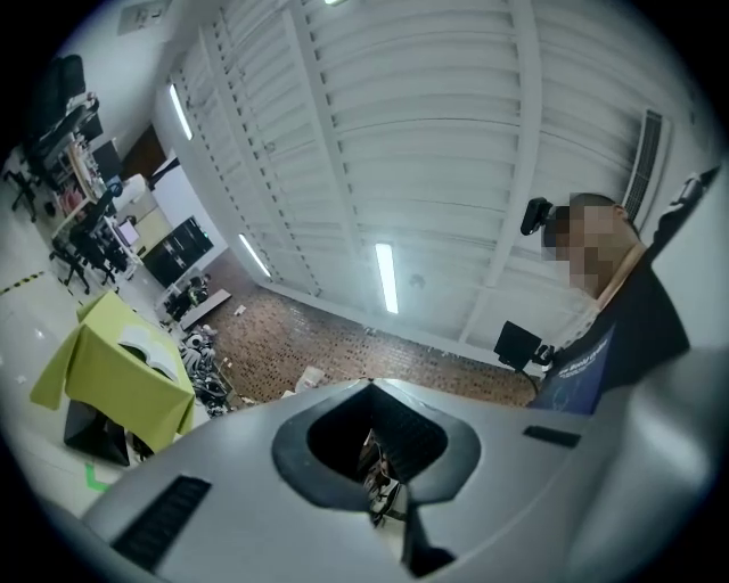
[request] I'd like to know which is nearer the camera: the surface at column 408, row 276 or the surface at column 283, row 342.
A. the surface at column 283, row 342
B. the surface at column 408, row 276
[reply] B. the surface at column 408, row 276
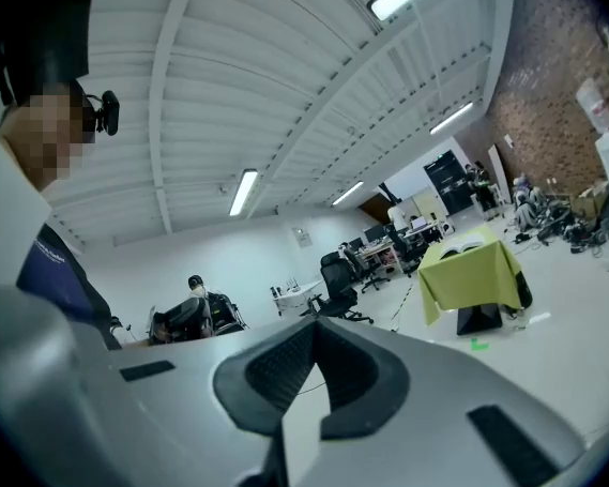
[request] I'd like to know which is nearer the camera: the surface at column 360, row 135 or the book at column 462, row 246.
A. the surface at column 360, row 135
B. the book at column 462, row 246
[reply] B. the book at column 462, row 246
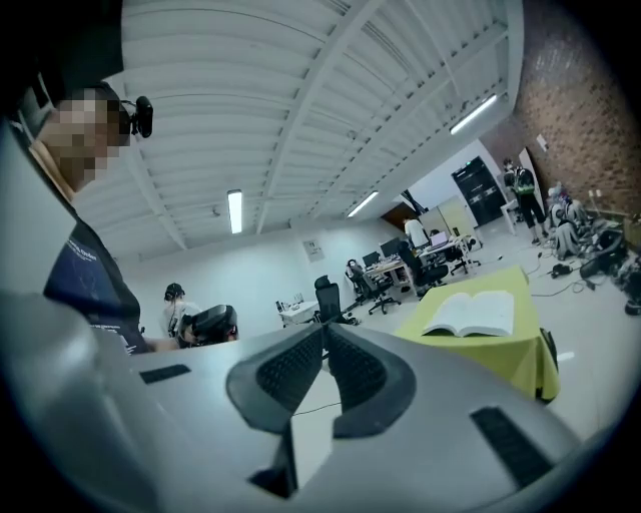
[request] I'd like to know which is nearer the camera: the surface at column 244, row 284 or the surface at column 446, row 281.
A. the surface at column 244, row 284
B. the surface at column 446, row 281
[reply] B. the surface at column 446, row 281
